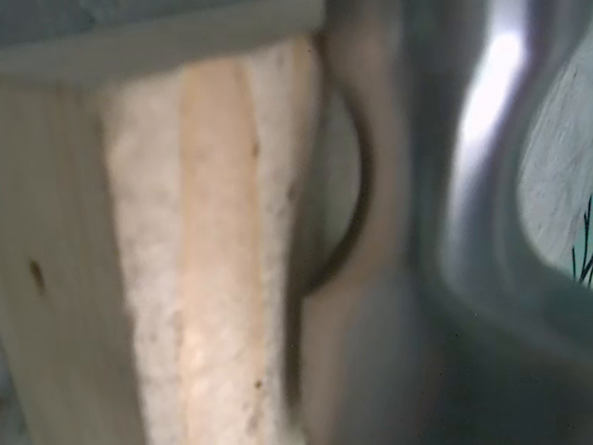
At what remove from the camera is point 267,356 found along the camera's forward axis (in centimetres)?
7.2

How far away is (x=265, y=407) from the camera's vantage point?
0.075 m

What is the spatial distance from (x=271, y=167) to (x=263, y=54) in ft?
0.038

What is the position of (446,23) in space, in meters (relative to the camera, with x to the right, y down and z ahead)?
(0.013, -0.018, 0.060)

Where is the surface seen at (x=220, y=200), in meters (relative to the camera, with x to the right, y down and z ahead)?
(-0.009, -0.002, 0.057)

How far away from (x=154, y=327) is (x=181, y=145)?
0.059 ft

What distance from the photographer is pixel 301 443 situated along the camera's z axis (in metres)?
0.088

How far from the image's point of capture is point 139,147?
0.154ft

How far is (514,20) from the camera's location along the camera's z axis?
61mm

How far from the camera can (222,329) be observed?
6.2cm

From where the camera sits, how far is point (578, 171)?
452 millimetres

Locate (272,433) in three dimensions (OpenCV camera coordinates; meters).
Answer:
(-0.004, 0.031, 0.079)

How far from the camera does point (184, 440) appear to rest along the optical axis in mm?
61

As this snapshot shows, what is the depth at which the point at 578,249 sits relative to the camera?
63.3 cm
